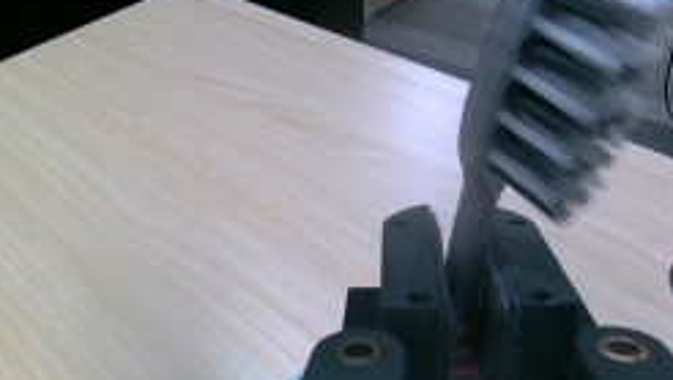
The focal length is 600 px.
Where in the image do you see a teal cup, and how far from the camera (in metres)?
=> no teal cup in this image
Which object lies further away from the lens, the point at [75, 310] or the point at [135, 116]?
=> the point at [135, 116]
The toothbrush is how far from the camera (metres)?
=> 0.076m
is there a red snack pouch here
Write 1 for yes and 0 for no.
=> 0
